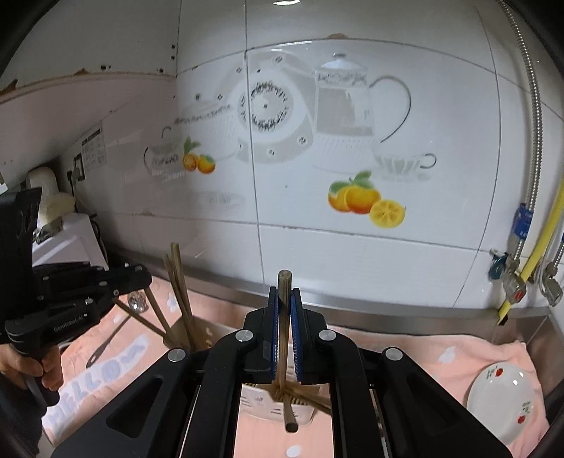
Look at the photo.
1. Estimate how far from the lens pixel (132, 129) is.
About 12.1 inches
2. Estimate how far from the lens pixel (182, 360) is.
About 2.5 inches
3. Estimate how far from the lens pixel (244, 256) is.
About 13.8 inches
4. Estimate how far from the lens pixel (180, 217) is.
About 14.3 inches
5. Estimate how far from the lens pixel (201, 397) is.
About 1.9 inches
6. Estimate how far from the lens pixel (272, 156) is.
About 10.2 inches
